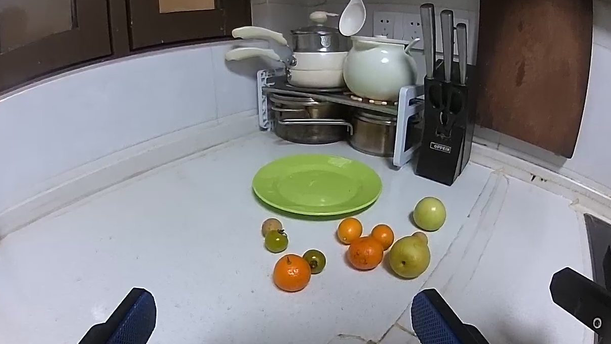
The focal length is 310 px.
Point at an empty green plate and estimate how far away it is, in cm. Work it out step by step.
Location: (316, 186)
Edges: (251, 186), (382, 186)
Apparent span = 382 - 251 = 131 px
True span ≈ 22.1 cm
Distance = focal length × true span / apparent span = 310 × 22.1 / 131 = 52.3 cm
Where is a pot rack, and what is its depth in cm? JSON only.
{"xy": [372, 104], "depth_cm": 57.7}
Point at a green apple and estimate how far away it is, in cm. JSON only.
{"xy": [429, 213], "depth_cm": 40.7}
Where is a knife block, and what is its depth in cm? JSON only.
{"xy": [445, 140], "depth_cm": 52.1}
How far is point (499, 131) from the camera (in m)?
0.553
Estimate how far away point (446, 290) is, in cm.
32.2
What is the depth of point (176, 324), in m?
0.297
